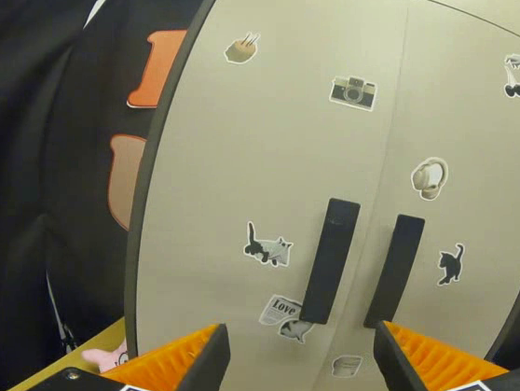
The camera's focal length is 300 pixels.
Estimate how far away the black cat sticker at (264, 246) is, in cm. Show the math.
Actual size ≈ 5.7 cm
Opposite edges: (247, 238), (289, 258)
Size in pixels = √((289 - 247)² + (258 - 238)²) = 47 px
Depth = focal length · actual size / size in pixels = 300 · 5.7 / 47 = 36.4 cm
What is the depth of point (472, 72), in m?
0.35
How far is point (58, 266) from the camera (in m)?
0.71
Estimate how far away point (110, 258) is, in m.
0.79
